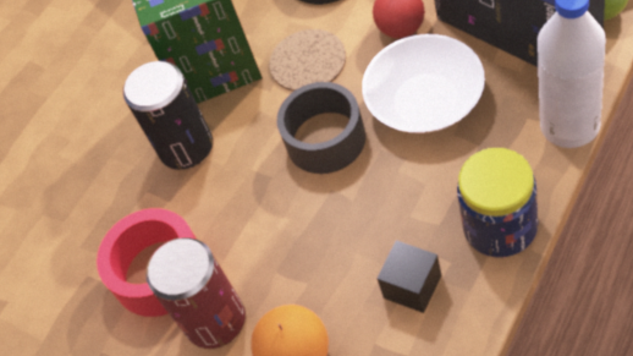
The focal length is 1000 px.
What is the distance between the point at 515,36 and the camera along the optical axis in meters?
1.114

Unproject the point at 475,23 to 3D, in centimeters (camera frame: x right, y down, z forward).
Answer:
(18.4, -17.8, 115.0)

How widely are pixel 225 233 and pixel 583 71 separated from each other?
417mm

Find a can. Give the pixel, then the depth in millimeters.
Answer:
[196,292], 925 millimeters

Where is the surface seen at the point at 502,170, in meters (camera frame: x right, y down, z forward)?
(0.179, -0.007, 0.954)

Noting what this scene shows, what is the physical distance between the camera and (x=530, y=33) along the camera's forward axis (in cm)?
109.0

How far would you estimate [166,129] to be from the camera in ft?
3.558

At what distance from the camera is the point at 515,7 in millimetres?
1074

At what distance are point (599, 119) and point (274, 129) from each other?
36.6 cm

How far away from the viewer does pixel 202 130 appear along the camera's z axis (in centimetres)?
112.6

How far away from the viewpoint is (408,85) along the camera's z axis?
1150 millimetres

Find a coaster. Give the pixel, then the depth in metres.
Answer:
(307, 59), 1.202 metres

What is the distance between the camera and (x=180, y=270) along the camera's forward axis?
0.937 m

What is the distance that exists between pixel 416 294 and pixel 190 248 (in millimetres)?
220

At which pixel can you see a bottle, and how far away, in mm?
(571, 71), 958 mm

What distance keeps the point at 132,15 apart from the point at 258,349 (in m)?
0.548

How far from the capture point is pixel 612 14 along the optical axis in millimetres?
1119

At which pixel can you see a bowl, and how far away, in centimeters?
[423, 83], 114.7 centimeters
